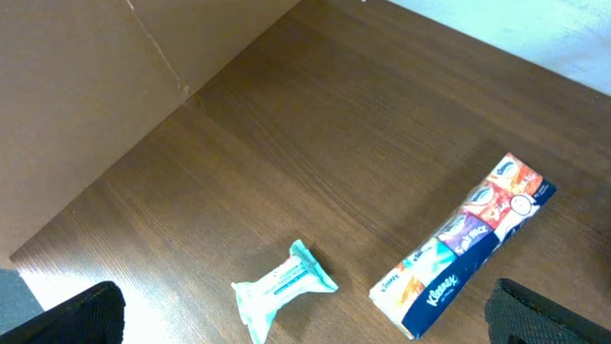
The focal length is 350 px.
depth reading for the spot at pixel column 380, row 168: 53.8 cm.
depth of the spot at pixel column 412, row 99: 58.8 cm.
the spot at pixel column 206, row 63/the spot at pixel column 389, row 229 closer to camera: The spot at pixel column 389, row 229.
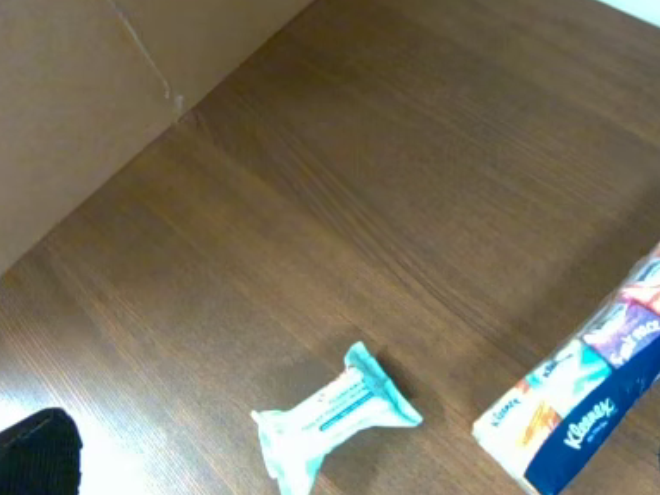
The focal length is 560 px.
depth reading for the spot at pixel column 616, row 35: 59.9 cm.
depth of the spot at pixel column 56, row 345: 57.7 cm.
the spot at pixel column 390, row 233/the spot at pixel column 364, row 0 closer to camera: The spot at pixel column 390, row 233.
